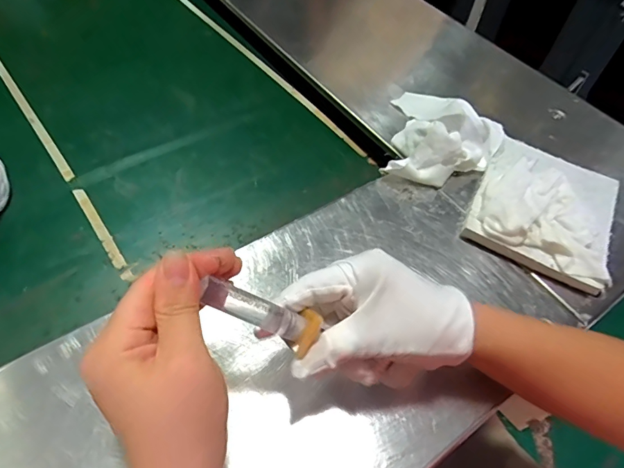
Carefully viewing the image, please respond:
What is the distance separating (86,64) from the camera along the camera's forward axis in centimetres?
62.2

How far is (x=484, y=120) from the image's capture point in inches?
18.96

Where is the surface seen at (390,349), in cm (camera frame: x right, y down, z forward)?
(4.7, 6.9, 25.2)

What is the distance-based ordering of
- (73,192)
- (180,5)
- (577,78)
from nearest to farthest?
(73,192) → (180,5) → (577,78)

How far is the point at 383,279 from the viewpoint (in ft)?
0.864

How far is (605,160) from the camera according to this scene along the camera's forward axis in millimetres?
510

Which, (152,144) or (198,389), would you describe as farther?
(152,144)

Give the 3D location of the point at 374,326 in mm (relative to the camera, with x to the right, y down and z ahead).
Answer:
(38, 56, 256)

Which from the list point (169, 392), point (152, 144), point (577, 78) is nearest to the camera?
point (169, 392)

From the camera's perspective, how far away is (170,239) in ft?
1.437

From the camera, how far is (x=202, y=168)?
19.31 inches

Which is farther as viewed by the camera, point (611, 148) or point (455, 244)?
point (611, 148)

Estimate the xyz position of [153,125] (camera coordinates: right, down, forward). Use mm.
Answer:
(-199, -136, 531)

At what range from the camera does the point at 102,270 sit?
1.343 feet

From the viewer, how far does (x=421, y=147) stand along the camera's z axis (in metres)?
0.447

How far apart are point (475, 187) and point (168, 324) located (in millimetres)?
365

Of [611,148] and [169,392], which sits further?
[611,148]

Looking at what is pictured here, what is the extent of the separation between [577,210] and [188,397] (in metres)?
0.398

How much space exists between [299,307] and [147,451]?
11.3 centimetres

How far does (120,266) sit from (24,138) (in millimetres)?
232

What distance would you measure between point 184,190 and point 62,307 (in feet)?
0.552

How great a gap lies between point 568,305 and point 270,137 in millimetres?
375

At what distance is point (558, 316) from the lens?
376 millimetres
